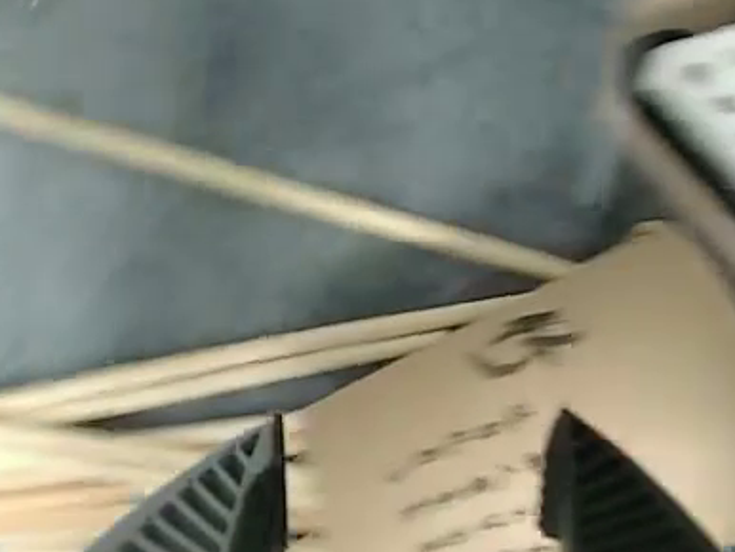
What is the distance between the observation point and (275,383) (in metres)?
0.227

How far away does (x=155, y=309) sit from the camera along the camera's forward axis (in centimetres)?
22.8

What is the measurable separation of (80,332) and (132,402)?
0.93 inches

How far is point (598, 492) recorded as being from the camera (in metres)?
0.108

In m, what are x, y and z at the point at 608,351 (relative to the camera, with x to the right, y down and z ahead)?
(0.044, 0.014, 0.157)

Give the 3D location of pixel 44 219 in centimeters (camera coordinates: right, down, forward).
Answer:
(-8.5, -1.5, 22.6)

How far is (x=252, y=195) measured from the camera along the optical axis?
0.220 metres

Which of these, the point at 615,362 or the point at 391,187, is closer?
the point at 615,362

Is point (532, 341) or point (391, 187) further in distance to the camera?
point (391, 187)

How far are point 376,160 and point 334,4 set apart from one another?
0.125 ft

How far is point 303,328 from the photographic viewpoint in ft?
0.743

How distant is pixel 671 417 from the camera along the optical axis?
152 millimetres

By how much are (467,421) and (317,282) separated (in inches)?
2.89

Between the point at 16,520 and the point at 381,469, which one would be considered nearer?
the point at 381,469

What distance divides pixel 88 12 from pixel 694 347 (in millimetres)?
159

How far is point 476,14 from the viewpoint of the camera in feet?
0.676

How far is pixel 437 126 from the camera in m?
0.212
